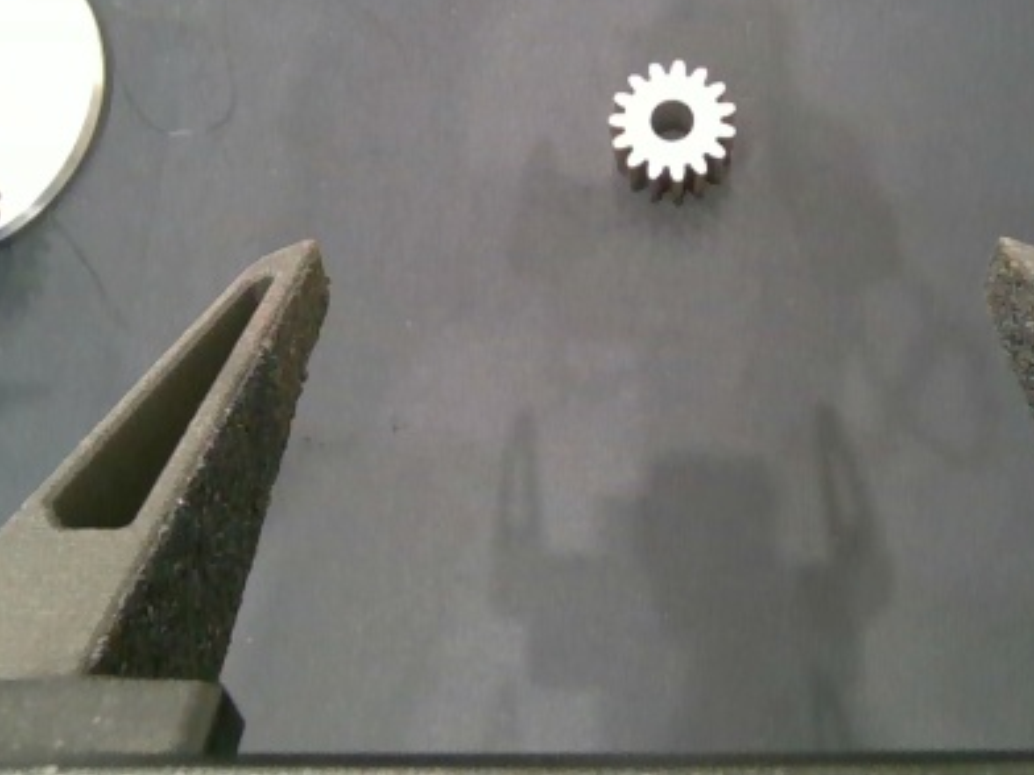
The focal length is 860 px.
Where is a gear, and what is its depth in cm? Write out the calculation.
Pixel: (673, 133)
Endpoints: (672, 67), (672, 193)
Size in the image = 193 - 67 = 126 px
Physical size ≈ 4.2 cm
Depth = focal length * physical size / size in the image = 860 * 4.2 / 126 = 28.7 cm
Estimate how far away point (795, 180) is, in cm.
30.2
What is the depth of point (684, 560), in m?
0.287
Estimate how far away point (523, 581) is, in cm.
29.1
